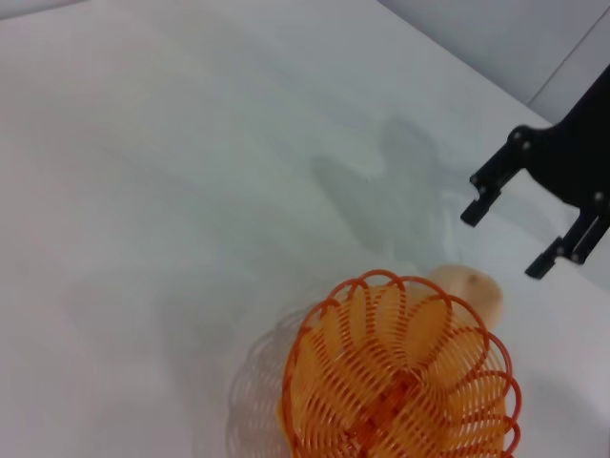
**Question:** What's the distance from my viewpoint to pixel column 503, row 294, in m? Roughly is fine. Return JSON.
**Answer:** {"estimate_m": 0.49}

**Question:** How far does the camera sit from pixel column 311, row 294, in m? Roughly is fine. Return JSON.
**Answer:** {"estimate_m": 0.39}

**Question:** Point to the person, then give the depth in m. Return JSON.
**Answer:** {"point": null, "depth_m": null}

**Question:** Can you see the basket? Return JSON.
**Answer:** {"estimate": true}

